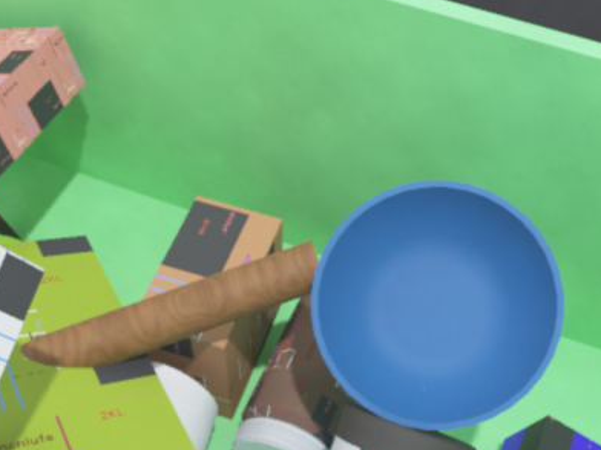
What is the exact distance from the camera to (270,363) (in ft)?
1.67

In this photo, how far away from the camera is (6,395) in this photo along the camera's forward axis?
418mm

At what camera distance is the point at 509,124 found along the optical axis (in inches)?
18.28

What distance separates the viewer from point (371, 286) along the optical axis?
42.8 centimetres

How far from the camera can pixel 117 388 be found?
437mm

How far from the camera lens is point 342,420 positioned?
15.88 inches

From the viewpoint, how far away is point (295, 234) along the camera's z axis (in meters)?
0.61
